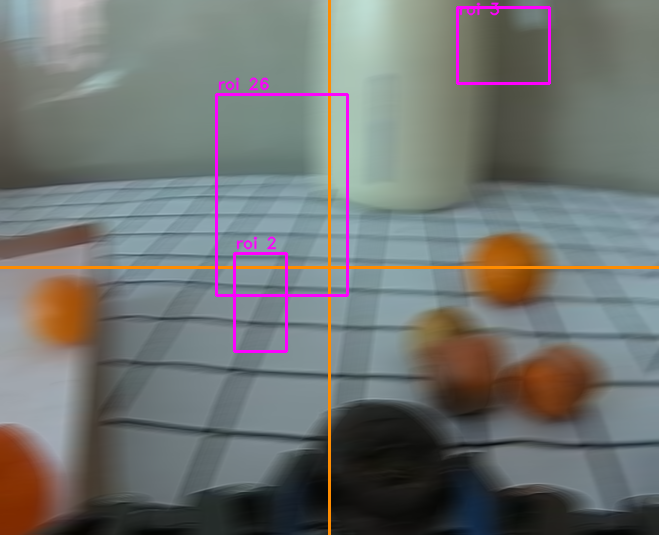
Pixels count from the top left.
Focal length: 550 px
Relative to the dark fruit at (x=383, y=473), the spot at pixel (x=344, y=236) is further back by 246 mm.
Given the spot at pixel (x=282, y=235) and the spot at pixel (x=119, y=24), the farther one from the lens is the spot at pixel (x=119, y=24).
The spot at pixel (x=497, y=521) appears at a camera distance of 91 mm.
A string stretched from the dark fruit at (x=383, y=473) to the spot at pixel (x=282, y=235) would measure 261 mm.
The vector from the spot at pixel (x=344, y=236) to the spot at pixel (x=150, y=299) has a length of 140 mm.
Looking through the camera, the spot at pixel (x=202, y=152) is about 556 mm away.
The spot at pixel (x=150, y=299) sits 292 mm from the camera.
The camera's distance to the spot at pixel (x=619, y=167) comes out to 502 mm.
